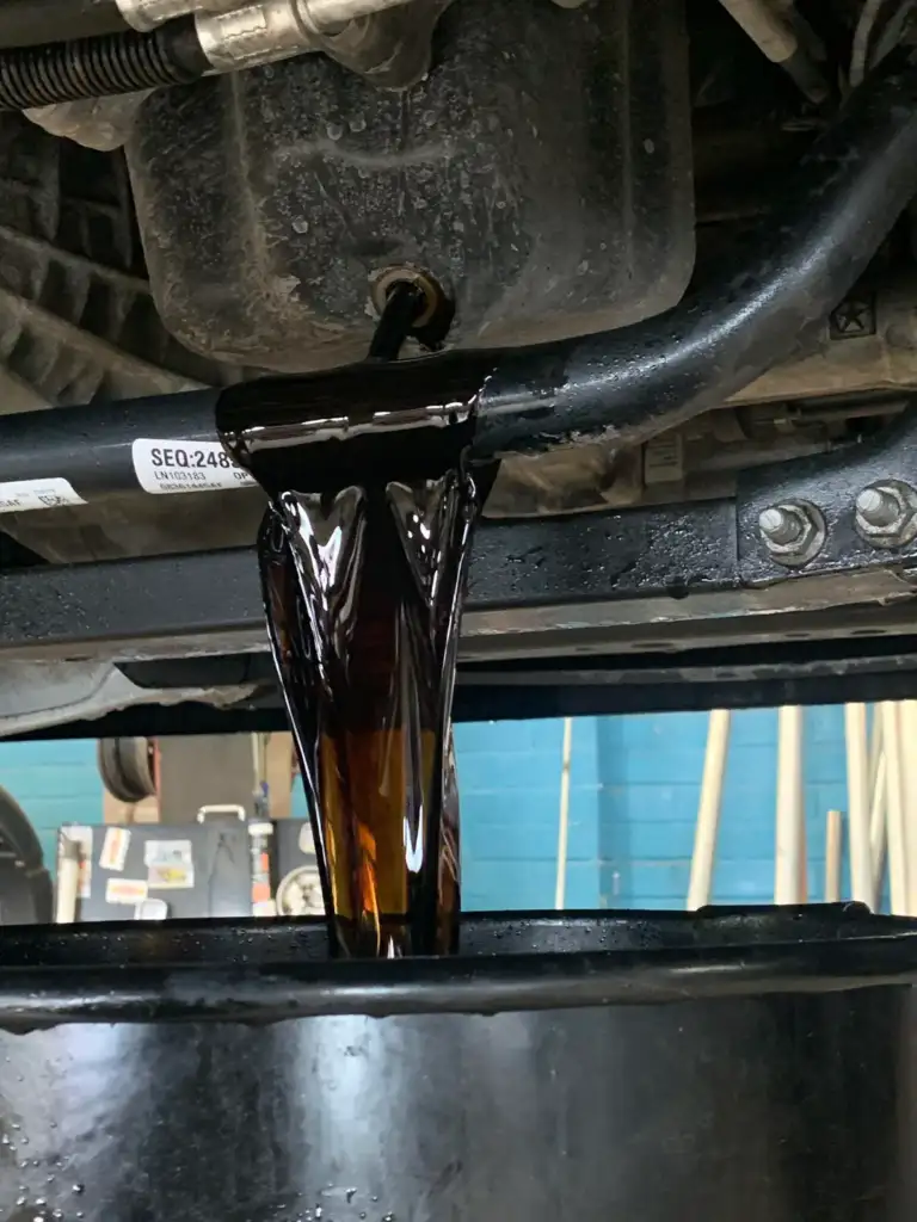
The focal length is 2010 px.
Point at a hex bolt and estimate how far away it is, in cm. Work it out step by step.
Location: (793, 531)
Endpoints: (761, 512), (820, 549)
Size in pixels = √((820 - 761)² + (549 - 512)²) = 70 px
True size ≈ 2.7 cm
Depth = focal length · true size / size in pixels = 2010 · 2.7 / 70 = 77.5 cm
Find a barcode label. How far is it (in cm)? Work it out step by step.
Location: (185, 467)
Endpoints: (134, 461), (251, 476)
Size in pixels = √((251 - 134)² + (476 - 461)²) = 118 px
True size ≈ 4.4 cm
Depth = focal length · true size / size in pixels = 2010 · 4.4 / 118 = 74.9 cm
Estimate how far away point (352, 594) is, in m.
0.73
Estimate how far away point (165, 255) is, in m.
0.86
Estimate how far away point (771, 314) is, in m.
0.70
